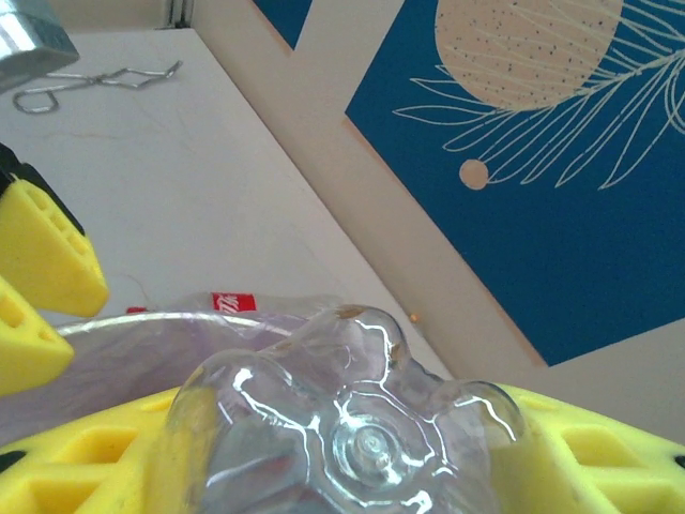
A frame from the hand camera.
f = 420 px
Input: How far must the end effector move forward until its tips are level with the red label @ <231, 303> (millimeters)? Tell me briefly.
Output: Around 308 millimetres forward.
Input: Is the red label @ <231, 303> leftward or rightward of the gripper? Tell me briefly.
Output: Should be left.
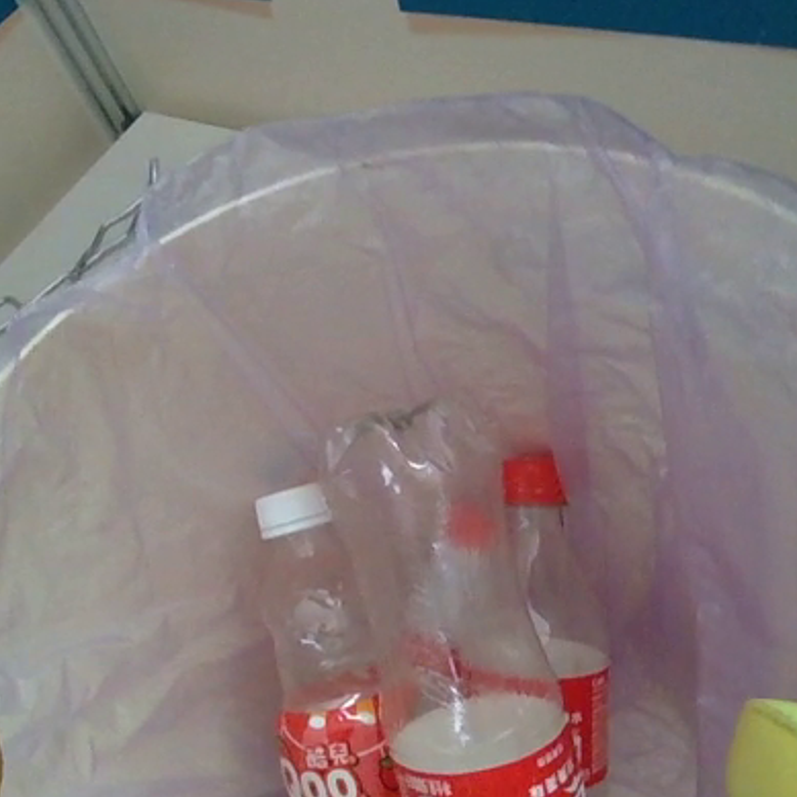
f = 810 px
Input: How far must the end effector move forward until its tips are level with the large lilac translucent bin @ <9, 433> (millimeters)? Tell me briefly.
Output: Around 130 millimetres forward.
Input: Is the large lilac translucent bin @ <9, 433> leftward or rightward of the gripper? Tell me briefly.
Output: Should be left.
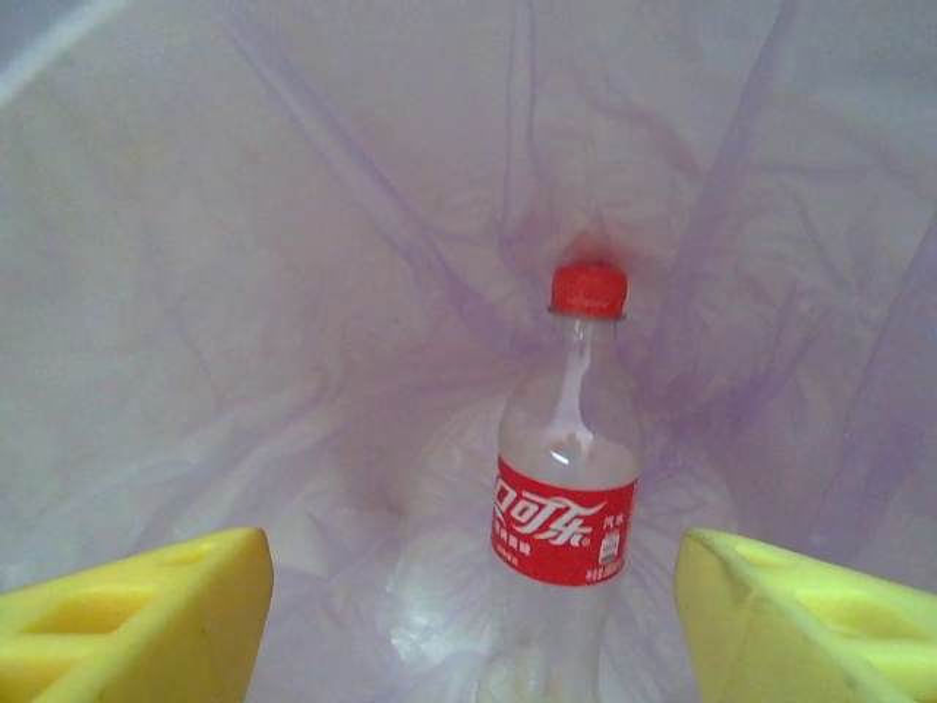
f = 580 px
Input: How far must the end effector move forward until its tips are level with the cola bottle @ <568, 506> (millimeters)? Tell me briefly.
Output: Around 108 millimetres forward.
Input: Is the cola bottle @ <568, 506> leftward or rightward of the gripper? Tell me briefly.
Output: Should be right.
